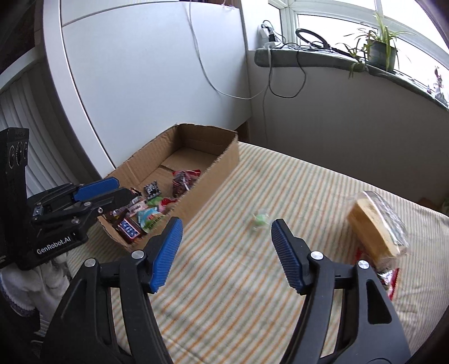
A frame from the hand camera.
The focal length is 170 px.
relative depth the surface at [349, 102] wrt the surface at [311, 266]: 38.7 centimeters
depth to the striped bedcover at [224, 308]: 15.5 centimeters
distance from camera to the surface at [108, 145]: 30.6 centimeters
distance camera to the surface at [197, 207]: 25.6 centimeters
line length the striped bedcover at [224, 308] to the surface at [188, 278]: 5.9 centimeters
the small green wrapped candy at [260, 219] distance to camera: 22.6 centimeters
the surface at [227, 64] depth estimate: 52.5 centimeters
